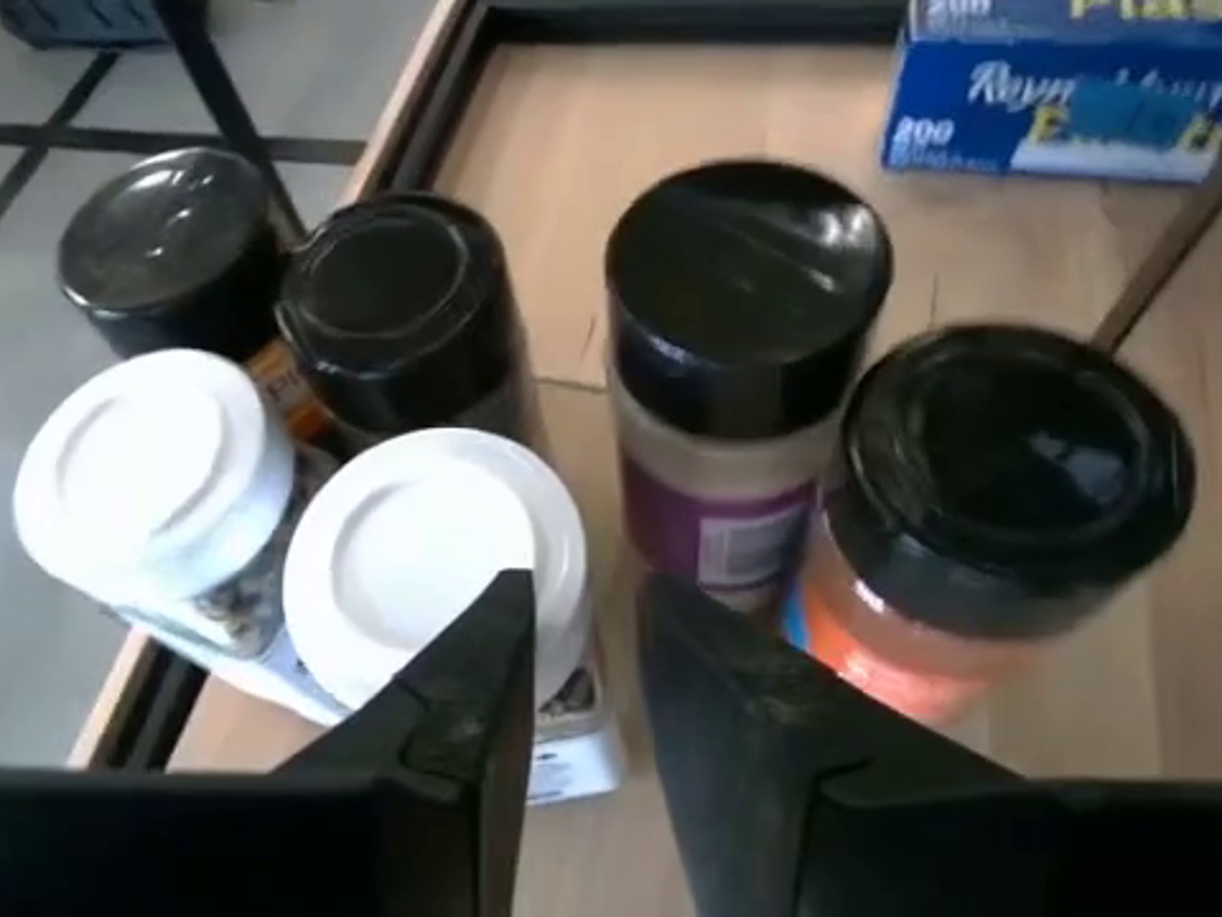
To grasp the black lid at pixel column 747, row 263, the gripper must open about 40 millimeters.
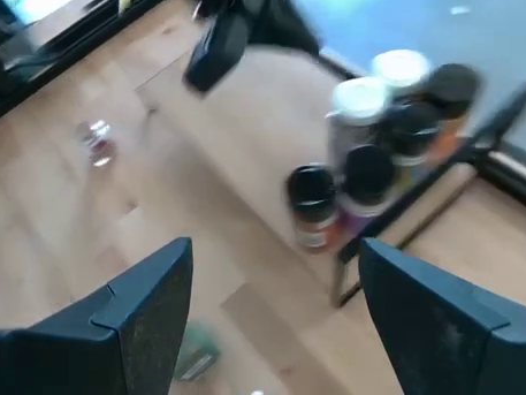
To grasp the white-lidded jar at pixel column 401, row 66, the gripper must open about 49 millimeters.
